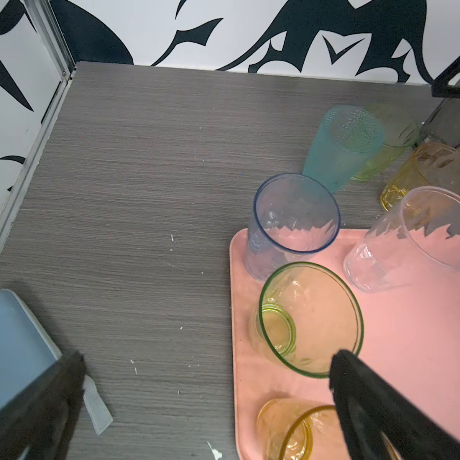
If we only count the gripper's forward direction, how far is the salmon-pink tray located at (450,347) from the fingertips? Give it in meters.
Around 0.161 m.
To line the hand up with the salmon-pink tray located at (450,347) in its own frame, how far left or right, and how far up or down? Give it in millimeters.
317 mm to the right and 198 mm down.
